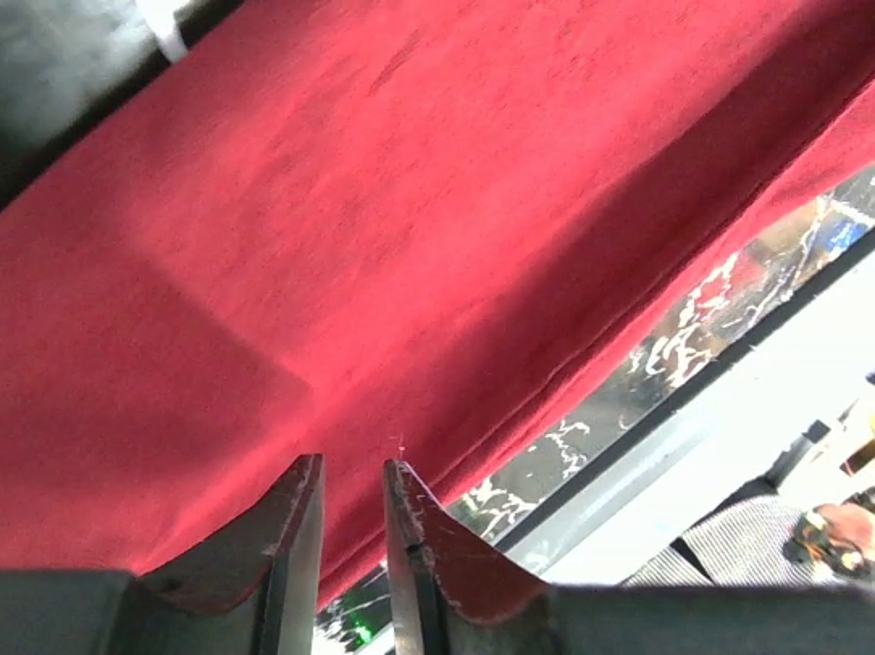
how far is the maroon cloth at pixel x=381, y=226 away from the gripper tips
Approximately 2.3 in.
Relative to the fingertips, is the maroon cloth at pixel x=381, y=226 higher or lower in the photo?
Higher.
